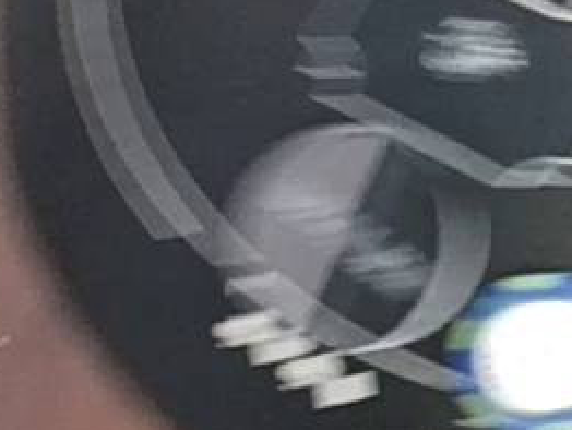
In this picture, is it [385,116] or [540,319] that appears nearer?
[540,319]

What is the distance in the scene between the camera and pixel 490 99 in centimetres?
18.7

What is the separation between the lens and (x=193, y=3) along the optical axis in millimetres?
230

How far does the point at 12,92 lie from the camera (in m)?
0.25

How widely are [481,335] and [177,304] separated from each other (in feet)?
0.28

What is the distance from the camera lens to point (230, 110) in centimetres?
21.5

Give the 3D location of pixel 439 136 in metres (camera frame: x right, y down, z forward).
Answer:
(0.040, -0.021, 0.190)

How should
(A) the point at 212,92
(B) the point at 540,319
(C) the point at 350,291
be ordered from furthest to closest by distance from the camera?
(A) the point at 212,92, (C) the point at 350,291, (B) the point at 540,319

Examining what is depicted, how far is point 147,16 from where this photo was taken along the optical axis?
0.24 metres

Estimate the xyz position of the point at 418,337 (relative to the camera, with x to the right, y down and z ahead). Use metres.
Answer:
(0.033, 0.030, 0.179)

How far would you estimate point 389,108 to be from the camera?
19.7cm

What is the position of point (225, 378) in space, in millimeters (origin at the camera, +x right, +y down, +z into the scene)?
(-17, 44, 197)

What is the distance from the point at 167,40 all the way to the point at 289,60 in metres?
0.04

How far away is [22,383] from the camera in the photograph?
0.23 meters

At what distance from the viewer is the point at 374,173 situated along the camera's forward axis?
0.19 m

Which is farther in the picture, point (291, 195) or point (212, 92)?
point (212, 92)

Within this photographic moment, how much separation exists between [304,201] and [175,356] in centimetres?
5.8

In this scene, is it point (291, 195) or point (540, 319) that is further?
point (291, 195)

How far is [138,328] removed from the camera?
0.21 metres

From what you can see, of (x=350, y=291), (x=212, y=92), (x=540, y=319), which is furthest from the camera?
(x=212, y=92)

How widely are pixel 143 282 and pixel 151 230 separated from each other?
16 millimetres

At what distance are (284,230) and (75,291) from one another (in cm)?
7.4

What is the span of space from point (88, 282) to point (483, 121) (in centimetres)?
12.6
